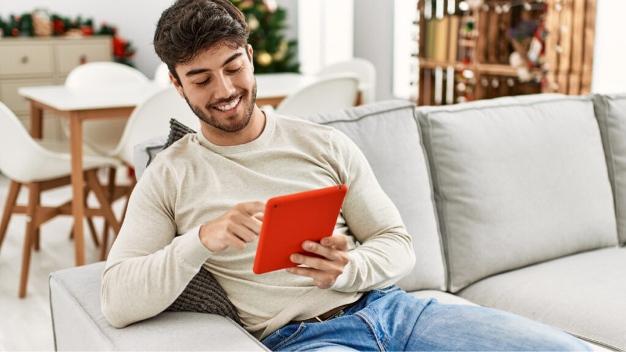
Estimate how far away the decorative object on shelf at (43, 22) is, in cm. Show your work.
Edge pixels: (42, 8), (42, 37)
True size ≈ 23.0 cm
Apparent size = 37 − 8 = 29 px
Focal length ≈ 610 px
Distance = focal length × true size ÷ apparent size = 610 × 23.0 ÷ 29 = 483.8 cm
